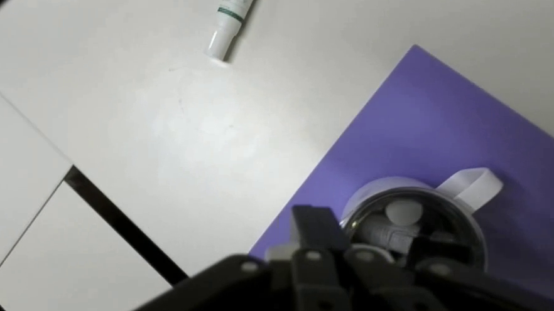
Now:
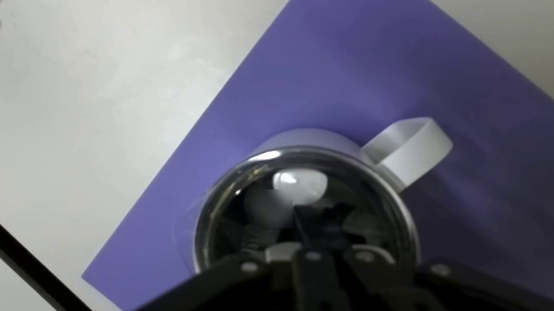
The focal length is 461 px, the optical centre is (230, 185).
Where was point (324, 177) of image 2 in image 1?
[421, 206]
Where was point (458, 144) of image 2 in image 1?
[509, 186]
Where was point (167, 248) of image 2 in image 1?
hidden
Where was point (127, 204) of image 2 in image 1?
[258, 234]
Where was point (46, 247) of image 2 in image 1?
[196, 267]
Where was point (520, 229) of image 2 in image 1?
out of view
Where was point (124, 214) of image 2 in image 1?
[256, 241]
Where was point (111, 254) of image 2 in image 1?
hidden
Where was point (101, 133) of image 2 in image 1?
[240, 183]
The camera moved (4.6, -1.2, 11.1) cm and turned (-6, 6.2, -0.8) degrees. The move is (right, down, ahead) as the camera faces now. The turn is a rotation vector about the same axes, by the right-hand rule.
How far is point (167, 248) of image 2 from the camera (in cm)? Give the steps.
Same point in image 1: hidden, so can't triangulate
Depth by eye ≈ 29.4 cm
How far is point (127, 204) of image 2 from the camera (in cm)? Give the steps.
Same point in image 1: (258, 234)
Lens distortion: small
With the camera's turn undone = (258, 234) rotated by (6, -6.2, 0.8) degrees = (208, 186)
Parallax in x = 208 - 127 = 81 px
Pixels from centre = 208 - 230 = -22 px
Depth = (focal length · move right - pixels from centre · move ahead) / parallax = (461 · 4.6 - (-22) · 11.1) / 81 = (2120.6 - (-244.2)) / 81 = 2364.8 / 81 = 29.2 cm
